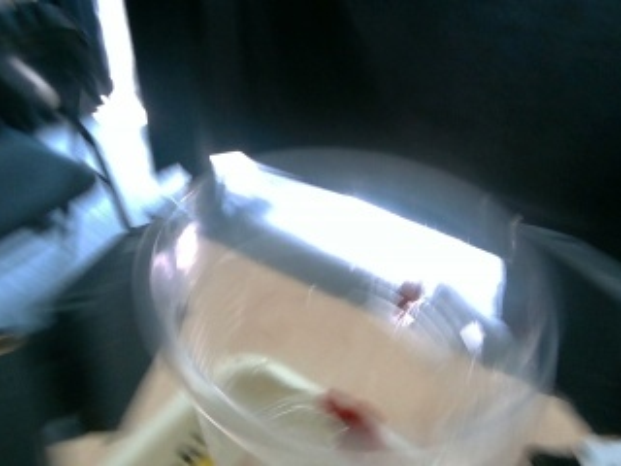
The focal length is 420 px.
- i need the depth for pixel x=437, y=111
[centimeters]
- Around 110.7 cm.
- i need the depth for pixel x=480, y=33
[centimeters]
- Around 97.0 cm.
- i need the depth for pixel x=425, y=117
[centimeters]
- Around 113.2 cm.
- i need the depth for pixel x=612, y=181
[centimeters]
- Around 96.6 cm.
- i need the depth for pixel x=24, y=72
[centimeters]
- Around 73.1 cm.
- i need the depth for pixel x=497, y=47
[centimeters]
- Around 96.4 cm.
